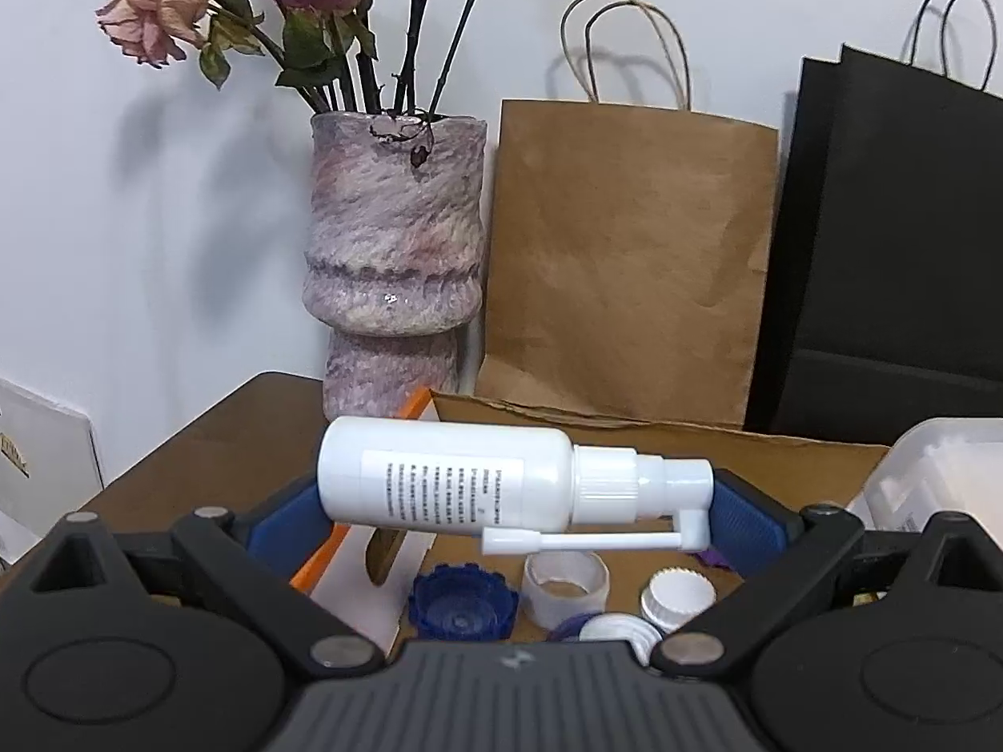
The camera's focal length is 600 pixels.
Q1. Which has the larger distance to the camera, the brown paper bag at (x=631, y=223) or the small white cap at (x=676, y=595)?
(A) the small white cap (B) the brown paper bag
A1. (B) the brown paper bag

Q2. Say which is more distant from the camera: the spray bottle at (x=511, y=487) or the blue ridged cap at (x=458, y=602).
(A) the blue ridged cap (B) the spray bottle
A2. (A) the blue ridged cap

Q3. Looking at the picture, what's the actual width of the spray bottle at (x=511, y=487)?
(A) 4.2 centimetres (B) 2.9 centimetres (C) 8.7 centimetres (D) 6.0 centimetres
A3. (B) 2.9 centimetres

